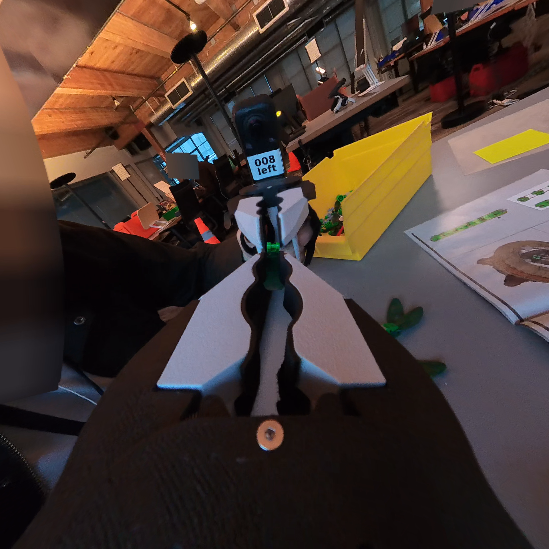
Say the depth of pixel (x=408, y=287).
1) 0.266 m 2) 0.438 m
1) 0.266 m

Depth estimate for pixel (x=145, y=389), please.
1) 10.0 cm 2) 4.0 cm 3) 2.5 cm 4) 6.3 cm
4) 6.3 cm

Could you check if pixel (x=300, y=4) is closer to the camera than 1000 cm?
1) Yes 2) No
1) Yes

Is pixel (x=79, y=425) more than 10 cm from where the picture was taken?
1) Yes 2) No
1) Yes

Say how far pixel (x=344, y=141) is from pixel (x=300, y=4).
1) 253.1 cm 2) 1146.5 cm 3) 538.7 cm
3) 538.7 cm

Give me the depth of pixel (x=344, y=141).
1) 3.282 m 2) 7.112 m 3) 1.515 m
3) 1.515 m

